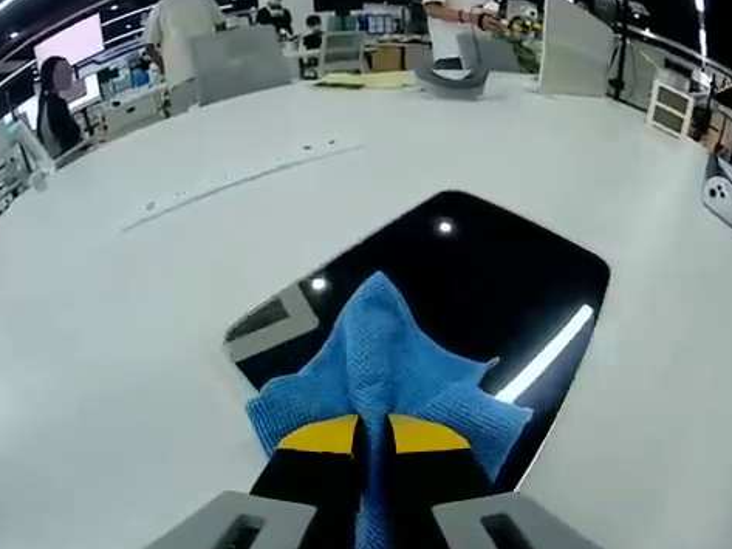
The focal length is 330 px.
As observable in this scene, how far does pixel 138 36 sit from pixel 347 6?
3790 mm

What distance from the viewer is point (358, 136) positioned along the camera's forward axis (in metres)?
0.40

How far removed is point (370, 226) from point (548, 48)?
0.96 meters

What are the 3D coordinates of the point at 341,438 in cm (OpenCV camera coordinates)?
(-0.7, 4.9, 8.8)

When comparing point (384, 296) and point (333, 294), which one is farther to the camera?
point (333, 294)

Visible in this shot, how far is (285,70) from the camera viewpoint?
1342mm

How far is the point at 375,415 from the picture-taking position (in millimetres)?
115

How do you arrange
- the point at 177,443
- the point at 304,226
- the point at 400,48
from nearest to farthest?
the point at 177,443 < the point at 304,226 < the point at 400,48

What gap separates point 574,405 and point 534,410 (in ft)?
0.08

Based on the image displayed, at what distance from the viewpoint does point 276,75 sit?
52.10 inches

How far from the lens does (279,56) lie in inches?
51.11

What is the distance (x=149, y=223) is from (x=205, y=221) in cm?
7.4

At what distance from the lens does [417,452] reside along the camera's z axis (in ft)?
0.26

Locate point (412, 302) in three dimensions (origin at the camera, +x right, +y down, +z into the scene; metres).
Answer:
(0.026, 0.015, 0.180)

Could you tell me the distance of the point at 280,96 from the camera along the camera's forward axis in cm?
68.2

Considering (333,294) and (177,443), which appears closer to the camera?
(177,443)

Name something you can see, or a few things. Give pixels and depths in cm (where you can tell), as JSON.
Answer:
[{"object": "long white power strip", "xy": [237, 183], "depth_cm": 31.7}, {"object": "dark rectangular mirror", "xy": [488, 282]}, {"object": "blue cleaning cloth", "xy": [386, 359], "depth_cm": 13.2}, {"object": "white table", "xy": [84, 344]}]

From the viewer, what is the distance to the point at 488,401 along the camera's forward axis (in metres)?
0.11
